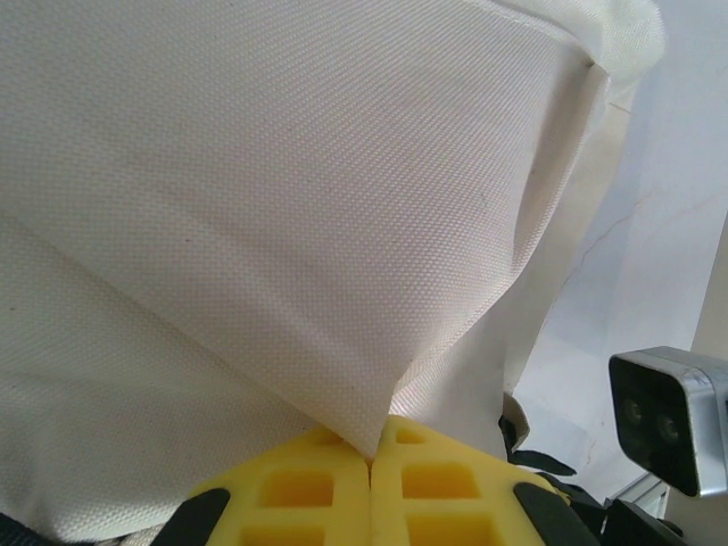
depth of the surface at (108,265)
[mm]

83 millimeters

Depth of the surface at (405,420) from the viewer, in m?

0.086 meters

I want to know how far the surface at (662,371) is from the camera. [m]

0.146 meters

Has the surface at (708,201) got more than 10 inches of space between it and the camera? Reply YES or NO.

YES

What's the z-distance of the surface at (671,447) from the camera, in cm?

14.6 centimeters

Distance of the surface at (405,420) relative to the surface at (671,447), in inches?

4.5 inches

